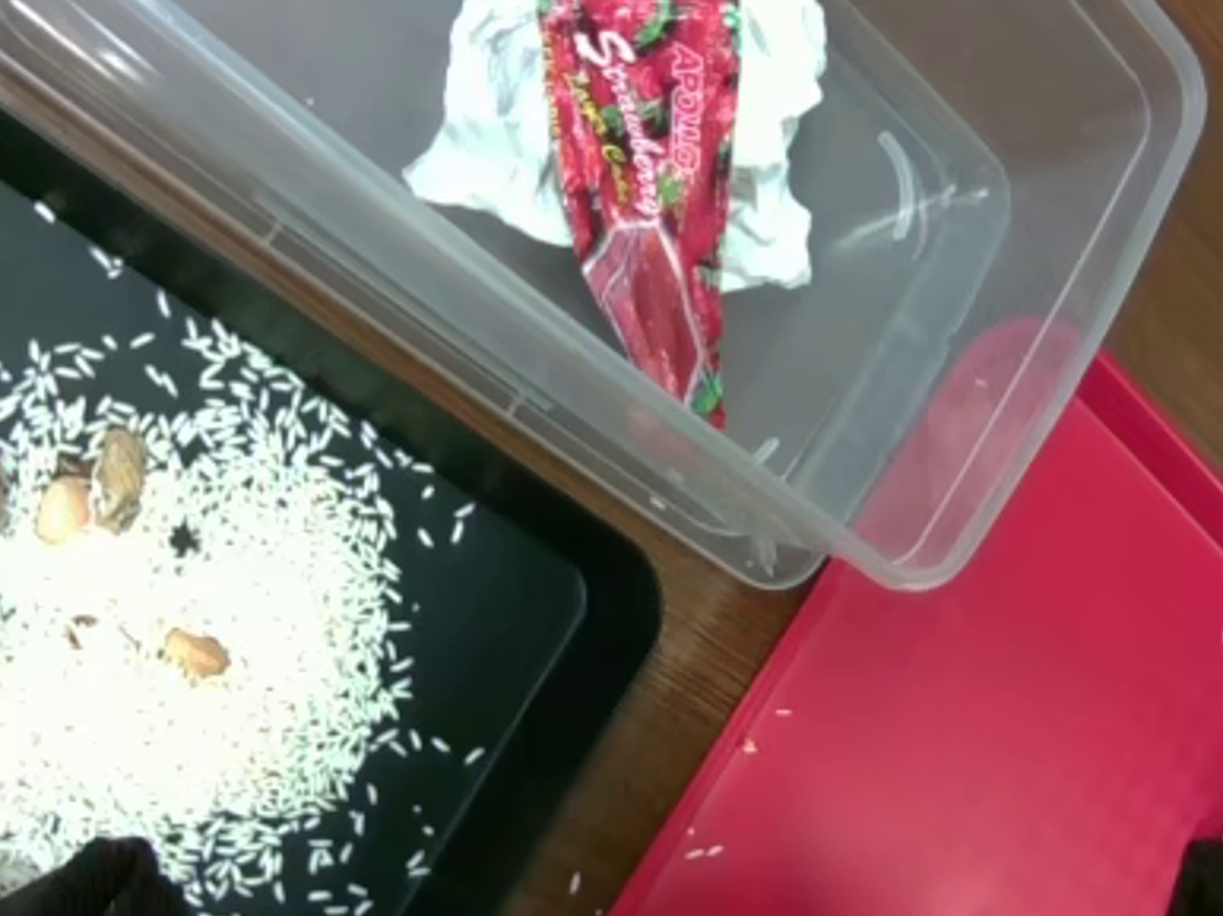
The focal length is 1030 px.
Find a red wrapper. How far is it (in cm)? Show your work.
Pixel: (635, 33)
Edges: (565, 201), (727, 201)
Apparent size = 727 − 565 = 162 px
Physical size ≈ 4.8 cm
Depth = focal length × physical size ÷ apparent size = 1030 × 4.8 ÷ 162 = 30.5 cm
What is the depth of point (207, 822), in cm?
28.8
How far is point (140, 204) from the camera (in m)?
0.254
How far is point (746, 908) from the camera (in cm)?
36.0
